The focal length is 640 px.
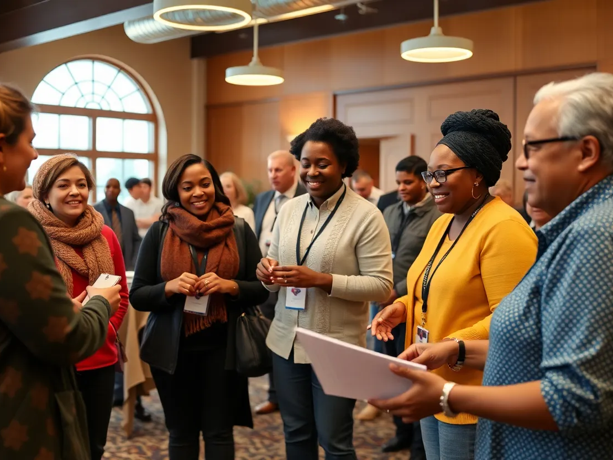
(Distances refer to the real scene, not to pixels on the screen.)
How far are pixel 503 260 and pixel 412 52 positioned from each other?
4.24 meters

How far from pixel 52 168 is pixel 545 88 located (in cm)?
205

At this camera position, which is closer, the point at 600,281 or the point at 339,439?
the point at 600,281

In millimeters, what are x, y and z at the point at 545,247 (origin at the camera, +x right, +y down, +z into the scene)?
(489, 37, 1326)

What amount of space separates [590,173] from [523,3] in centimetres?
668

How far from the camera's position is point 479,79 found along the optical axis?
8574 millimetres

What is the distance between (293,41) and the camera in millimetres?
9436

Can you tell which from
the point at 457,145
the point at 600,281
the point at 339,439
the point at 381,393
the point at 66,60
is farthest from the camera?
the point at 66,60

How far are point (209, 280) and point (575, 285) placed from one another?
1.76m

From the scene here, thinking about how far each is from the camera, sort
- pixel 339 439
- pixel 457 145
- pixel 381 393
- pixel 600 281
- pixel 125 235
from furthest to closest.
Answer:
pixel 125 235 > pixel 339 439 > pixel 457 145 > pixel 381 393 > pixel 600 281

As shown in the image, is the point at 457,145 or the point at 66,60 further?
the point at 66,60

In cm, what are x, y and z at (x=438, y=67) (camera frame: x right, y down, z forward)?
(181, -223, 884)

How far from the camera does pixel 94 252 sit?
105 inches

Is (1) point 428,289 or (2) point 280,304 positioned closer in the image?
(1) point 428,289

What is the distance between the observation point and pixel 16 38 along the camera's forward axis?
27.8 ft

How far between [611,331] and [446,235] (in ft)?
3.42

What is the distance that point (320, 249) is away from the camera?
2640 mm

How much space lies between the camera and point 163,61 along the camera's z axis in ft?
37.3

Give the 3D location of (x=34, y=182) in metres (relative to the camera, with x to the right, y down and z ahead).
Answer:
(-1.14, -0.20, 2.69)

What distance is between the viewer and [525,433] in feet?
4.23

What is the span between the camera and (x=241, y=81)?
714 centimetres

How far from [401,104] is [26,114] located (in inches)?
323

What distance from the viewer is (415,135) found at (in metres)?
9.15
